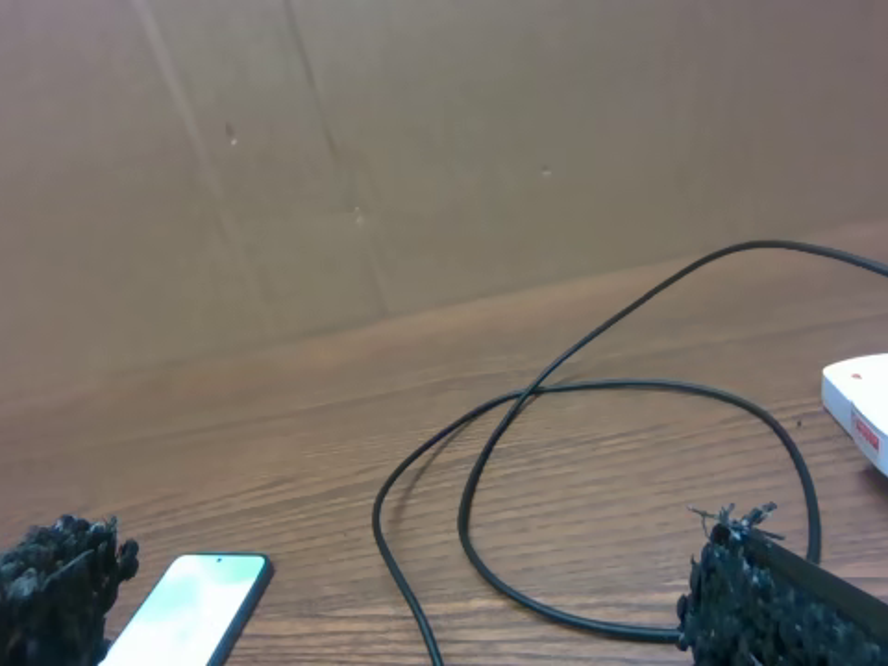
the phone at pixel x=197, y=604 left-right relation to gripper: left
forward gripper travel left to the phone at pixel x=197, y=604: 17.7 cm
